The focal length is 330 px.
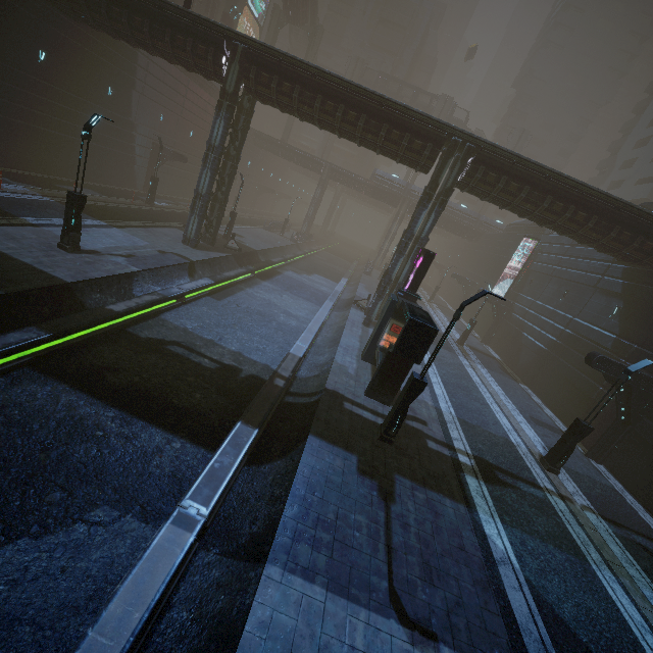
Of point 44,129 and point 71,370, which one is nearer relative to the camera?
point 71,370

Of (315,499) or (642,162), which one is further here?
(642,162)

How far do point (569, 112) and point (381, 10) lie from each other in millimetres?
42696

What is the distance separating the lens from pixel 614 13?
6022 cm

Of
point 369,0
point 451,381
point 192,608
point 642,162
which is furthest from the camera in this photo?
point 369,0

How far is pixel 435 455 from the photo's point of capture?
1121cm

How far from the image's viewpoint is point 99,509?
6.58 m

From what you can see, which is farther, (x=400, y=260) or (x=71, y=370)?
(x=400, y=260)

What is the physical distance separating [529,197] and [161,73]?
1303 inches

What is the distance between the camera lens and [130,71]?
88.4ft

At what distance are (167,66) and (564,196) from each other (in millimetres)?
34846

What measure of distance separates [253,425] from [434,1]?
107535mm

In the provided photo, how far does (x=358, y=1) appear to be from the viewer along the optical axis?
2655 inches

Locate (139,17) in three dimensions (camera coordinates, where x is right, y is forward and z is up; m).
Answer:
(-10.79, 18.81, 17.78)

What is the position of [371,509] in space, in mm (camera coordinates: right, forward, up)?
(1105, 7945, -4457)

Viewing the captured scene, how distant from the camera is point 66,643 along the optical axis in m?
4.81

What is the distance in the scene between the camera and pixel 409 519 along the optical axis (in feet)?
26.7

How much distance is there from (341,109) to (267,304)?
474 inches

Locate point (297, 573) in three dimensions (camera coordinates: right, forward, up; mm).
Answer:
(-526, 5906, -4476)

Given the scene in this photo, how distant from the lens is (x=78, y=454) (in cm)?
741

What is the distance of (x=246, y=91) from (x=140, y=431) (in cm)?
2071

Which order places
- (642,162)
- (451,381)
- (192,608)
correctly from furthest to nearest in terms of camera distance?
1. (642,162)
2. (451,381)
3. (192,608)

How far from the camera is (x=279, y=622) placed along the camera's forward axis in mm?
5137
